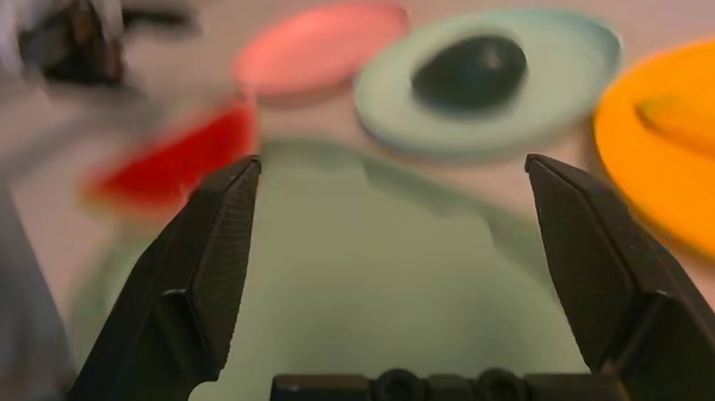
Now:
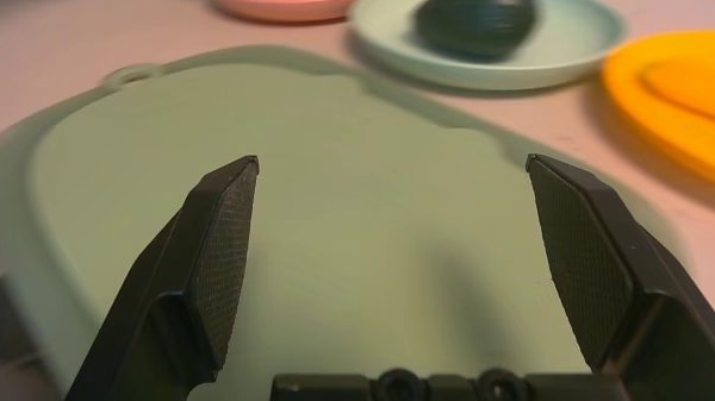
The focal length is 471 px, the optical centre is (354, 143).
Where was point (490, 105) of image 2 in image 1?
[486, 172]
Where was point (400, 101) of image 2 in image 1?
[401, 183]
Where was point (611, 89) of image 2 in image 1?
[597, 145]
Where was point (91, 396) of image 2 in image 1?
on the gripper
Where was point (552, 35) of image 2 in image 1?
[553, 66]
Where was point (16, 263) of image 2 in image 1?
hidden
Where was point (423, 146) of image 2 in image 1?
[419, 236]
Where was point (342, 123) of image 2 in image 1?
[347, 219]
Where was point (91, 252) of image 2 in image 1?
hidden
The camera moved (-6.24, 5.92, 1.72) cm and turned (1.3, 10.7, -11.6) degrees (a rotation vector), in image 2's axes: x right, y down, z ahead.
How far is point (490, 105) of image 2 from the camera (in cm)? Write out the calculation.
Match in image 1: (486, 172)
Lens distortion: small
With the camera's turn undone = (486, 172) rotated by (-1.3, -10.7, 11.6) degrees = (386, 198)
Shift in x = 386 - 490 = -104 px
Pixels from centre = 386 - 354 = 32 px
Depth = (focal length * move right - pixels from centre * move ahead) / shift = (471 * (-6.24) - 32 * 1.72) / (-104) = (-2939.04 - 55.04) / (-104) = -2994.08 / (-104) = 28.8 cm
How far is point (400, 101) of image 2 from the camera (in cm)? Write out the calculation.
Match in image 1: (401, 183)
Lens distortion: small
With the camera's turn undone = (401, 183) rotated by (-1.3, -10.7, 11.6) degrees = (303, 194)
Shift in x = 303 - 400 = -97 px
Pixels from centre = 303 - 354 = -51 px
Depth = (focal length * move right - pixels from centre * move ahead) / shift = (471 * (-6.24) - (-51) * 1.72) / (-97) = (-2939.04 - (-87.72)) / (-97) = -2851.32 / (-97) = 29.4 cm
